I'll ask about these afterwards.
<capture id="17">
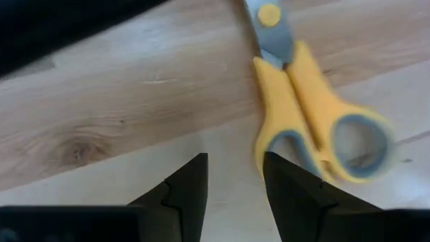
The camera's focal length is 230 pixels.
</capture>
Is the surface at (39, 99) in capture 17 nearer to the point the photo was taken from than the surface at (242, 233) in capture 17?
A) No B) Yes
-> B
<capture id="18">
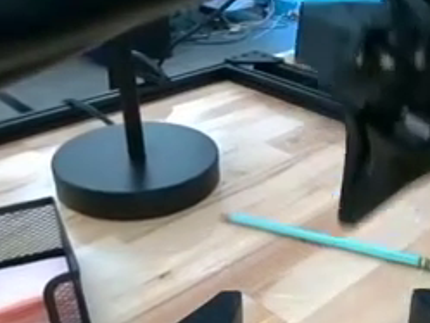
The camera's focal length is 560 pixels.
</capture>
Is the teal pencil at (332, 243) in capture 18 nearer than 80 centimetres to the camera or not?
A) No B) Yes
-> B
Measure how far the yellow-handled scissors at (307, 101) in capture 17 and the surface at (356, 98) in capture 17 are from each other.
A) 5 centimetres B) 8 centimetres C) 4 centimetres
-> C
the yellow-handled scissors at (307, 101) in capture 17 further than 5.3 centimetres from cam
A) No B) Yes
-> B
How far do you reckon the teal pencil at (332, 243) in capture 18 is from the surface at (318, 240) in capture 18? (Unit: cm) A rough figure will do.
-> 1 centimetre
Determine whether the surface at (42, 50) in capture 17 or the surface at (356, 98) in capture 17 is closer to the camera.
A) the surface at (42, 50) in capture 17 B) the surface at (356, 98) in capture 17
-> A
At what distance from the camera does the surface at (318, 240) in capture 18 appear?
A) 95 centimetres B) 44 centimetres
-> B
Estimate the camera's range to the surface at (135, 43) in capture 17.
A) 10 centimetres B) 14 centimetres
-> A
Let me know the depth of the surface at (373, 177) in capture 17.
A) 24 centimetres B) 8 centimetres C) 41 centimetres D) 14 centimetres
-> D
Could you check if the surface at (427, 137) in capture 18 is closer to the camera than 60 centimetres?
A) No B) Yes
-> B
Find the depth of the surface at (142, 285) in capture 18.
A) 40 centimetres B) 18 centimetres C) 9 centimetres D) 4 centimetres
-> A
